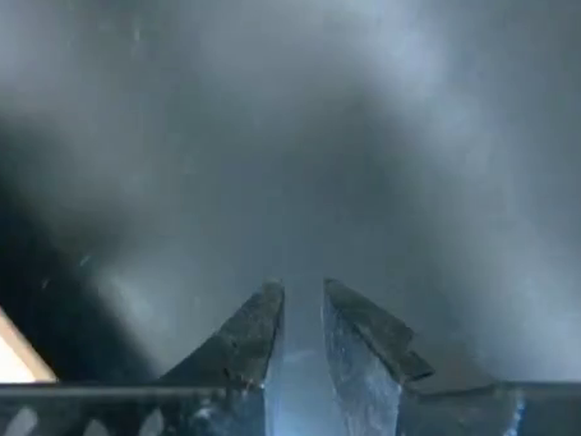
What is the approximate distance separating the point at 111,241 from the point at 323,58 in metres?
0.16

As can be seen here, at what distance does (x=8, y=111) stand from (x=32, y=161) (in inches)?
1.25

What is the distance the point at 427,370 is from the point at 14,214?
10.85 inches

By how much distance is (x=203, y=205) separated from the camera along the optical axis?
0.23 metres

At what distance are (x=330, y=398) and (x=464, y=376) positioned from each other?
21.3 cm

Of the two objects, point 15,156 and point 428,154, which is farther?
point 15,156

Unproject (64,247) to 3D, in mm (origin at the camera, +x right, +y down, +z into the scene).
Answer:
(-144, 19, 253)

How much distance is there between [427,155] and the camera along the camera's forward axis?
0.21 meters

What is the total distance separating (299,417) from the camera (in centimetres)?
26.1

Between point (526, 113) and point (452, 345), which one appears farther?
point (452, 345)

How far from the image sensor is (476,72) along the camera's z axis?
19.4 cm

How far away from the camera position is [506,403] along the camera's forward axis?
39 millimetres

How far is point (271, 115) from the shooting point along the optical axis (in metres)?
0.21

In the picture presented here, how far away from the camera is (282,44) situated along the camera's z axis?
0.20 metres

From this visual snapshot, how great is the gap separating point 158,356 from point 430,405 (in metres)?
0.25

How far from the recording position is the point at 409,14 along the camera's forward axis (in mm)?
192

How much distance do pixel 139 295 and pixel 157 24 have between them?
0.16 m

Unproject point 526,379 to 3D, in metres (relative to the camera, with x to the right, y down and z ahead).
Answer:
(0.128, 0.088, 0.231)

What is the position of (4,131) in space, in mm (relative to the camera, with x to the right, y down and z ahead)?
(-174, -53, 239)

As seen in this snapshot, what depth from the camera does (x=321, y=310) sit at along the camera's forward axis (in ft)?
0.78
